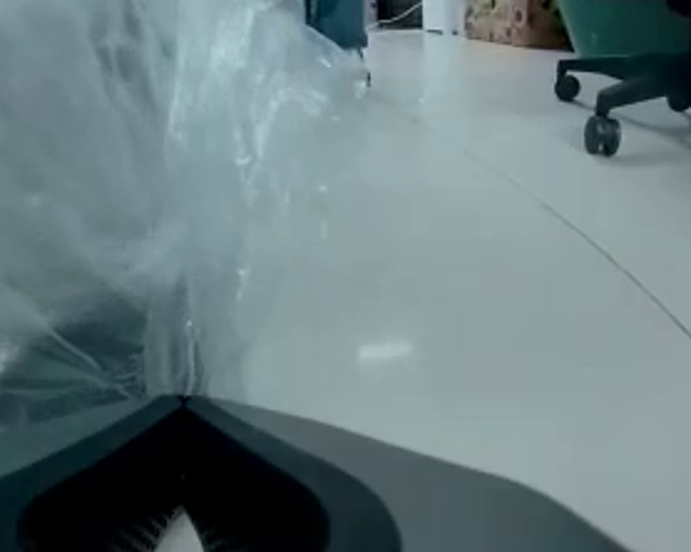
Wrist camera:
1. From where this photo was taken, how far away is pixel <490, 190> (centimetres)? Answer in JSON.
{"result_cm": 51.7}
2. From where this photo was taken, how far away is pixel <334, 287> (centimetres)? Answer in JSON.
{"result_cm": 35.5}
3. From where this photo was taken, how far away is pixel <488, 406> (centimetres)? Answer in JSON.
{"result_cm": 26.3}
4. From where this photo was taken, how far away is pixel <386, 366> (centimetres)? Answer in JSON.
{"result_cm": 28.8}
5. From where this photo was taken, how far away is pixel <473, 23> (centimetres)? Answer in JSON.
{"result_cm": 212.0}
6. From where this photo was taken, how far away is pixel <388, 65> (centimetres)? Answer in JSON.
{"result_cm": 138.6}
